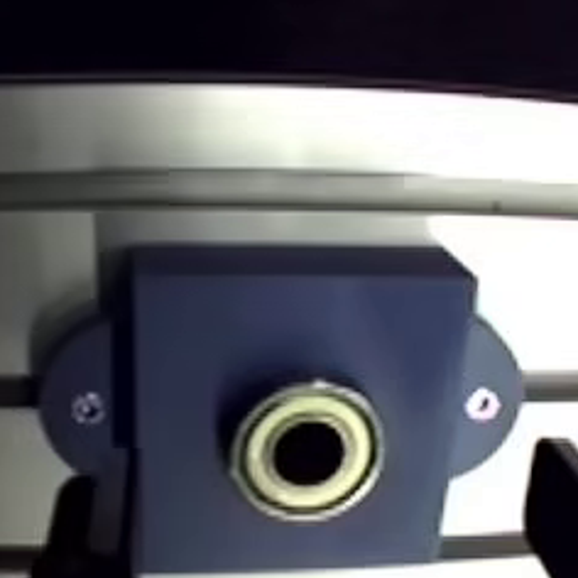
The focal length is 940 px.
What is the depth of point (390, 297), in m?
0.197
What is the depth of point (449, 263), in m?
0.205
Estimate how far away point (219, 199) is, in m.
0.215
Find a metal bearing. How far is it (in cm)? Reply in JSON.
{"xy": [307, 444], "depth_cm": 20.6}
